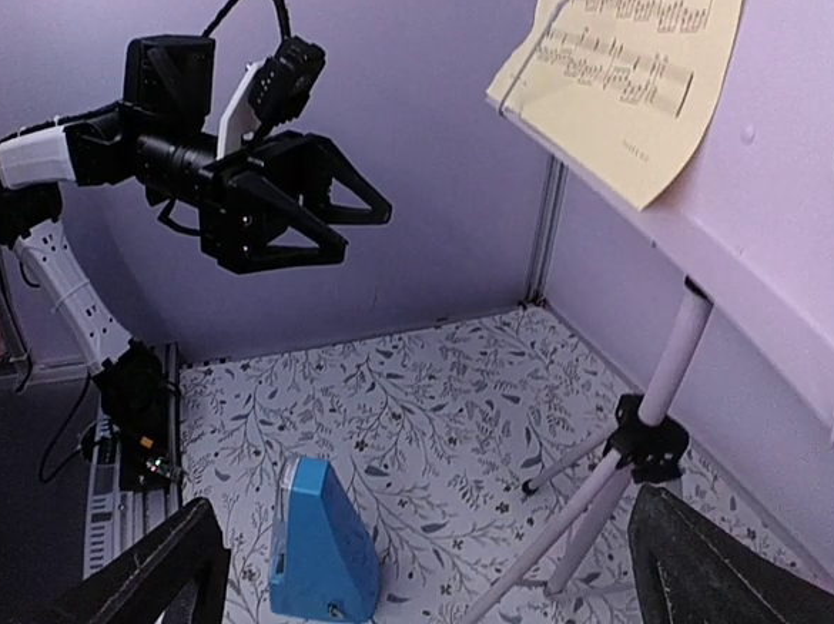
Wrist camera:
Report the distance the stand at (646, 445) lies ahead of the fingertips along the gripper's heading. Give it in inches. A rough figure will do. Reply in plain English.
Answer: Roughly 6 in.
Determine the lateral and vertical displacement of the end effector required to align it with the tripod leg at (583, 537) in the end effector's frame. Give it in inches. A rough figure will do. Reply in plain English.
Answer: 5 in right and 11 in down.
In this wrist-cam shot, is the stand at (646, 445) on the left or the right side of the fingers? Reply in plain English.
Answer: Right, I think.
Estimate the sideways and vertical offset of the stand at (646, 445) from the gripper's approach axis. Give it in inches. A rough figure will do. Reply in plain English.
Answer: Move the gripper 6 in right and 5 in down.
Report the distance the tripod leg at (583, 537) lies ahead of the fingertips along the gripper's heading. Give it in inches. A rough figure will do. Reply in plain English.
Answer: It's 7 in.
